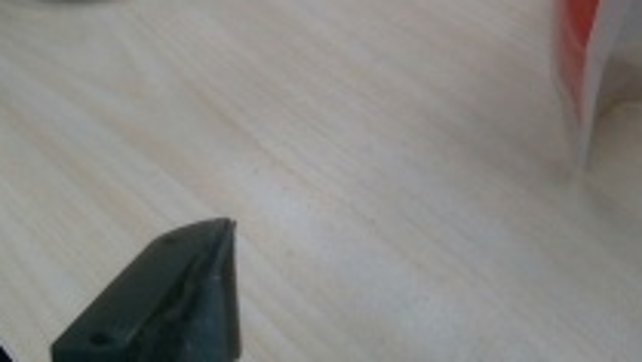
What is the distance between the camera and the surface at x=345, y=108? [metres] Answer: 0.173 metres
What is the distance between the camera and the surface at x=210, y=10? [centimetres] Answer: 20.2 centimetres
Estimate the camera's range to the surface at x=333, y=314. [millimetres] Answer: 141 millimetres
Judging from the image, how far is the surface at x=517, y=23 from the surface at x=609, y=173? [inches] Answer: 2.1 inches
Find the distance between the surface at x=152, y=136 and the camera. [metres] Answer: 0.178 metres
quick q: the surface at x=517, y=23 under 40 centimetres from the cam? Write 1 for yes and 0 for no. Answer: 1
